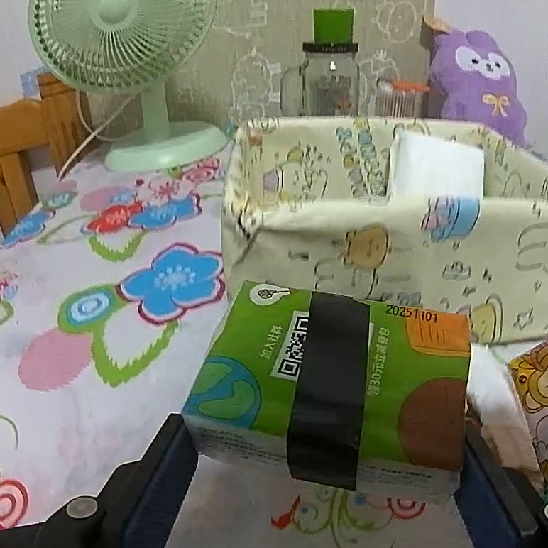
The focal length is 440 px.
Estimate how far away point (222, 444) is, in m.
0.108
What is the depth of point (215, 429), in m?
0.105
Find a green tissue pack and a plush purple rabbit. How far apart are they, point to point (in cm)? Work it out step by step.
Green tissue pack: at (314, 387), depth ≈ 11.0 cm
Plush purple rabbit: at (476, 79), depth ≈ 53.2 cm
Gap across the image ≈ 41.3 cm
Depth gap = 53.2 − 11.0 = 42.2 cm
Distance = √(gap across the image² + depth gap²) = √(41.3² + 42.2²) = 59.0 cm
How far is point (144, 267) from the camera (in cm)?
32.4
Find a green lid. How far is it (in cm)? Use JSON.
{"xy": [331, 21], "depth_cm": 45.9}
